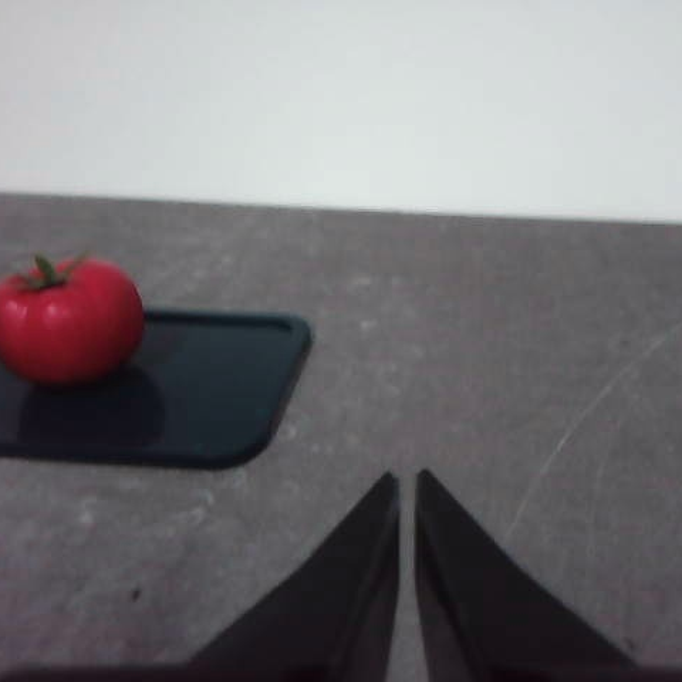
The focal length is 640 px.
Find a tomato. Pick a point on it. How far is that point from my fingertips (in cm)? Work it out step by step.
Where the fingertips would meet: at (408, 492), depth ≈ 12.3 cm
Tomato: at (66, 323), depth ≈ 35.1 cm
Forward = object depth - fingertip depth = 35.1 - 12.3 = 22.8 cm
Right of the fingertips ≈ -18.5 cm
Down from the fingertips ≈ -3.8 cm
Distance = √(forward² + right² + down²) = √(22.8² + (-18.5)² + (-3.8)²) = 29.6 cm
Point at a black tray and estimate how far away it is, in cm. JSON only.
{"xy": [201, 397], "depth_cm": 37.9}
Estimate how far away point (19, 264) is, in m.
0.552
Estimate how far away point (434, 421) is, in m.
0.371
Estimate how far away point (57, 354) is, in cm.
35.3
